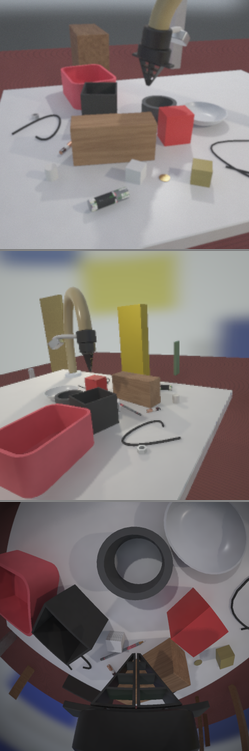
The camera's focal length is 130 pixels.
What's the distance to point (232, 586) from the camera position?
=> 160mm
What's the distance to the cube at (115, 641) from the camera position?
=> 242mm
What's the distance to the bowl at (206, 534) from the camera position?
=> 127mm
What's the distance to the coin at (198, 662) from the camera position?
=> 271mm
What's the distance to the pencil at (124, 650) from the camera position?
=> 285mm
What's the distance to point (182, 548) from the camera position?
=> 144mm
